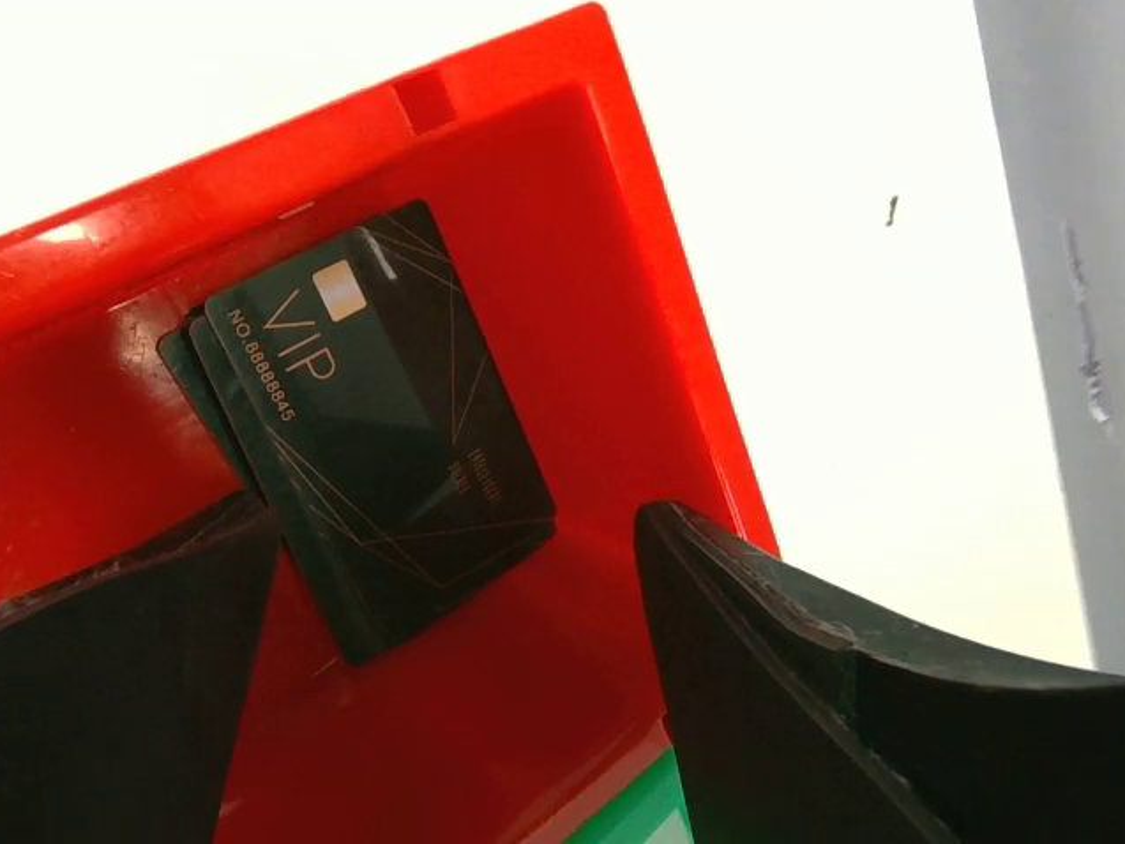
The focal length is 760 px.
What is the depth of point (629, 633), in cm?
15.0
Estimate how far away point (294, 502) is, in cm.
16.3
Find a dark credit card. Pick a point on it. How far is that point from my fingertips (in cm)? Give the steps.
Where the fingertips would meet: at (454, 510), depth ≈ 14.9 cm
Dark credit card: at (366, 406), depth ≈ 16.5 cm
Ahead = object depth − fingertip depth = 16.5 − 14.9 = 1.6 cm
Right of the fingertips ≈ -1.9 cm
Down from the fingertips ≈ -2.0 cm
Straight-line distance = √(ahead² + right² + down²) = √(1.6² + (-1.9)² + (-2.0)²) = 3.2 cm
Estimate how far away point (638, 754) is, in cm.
12.9
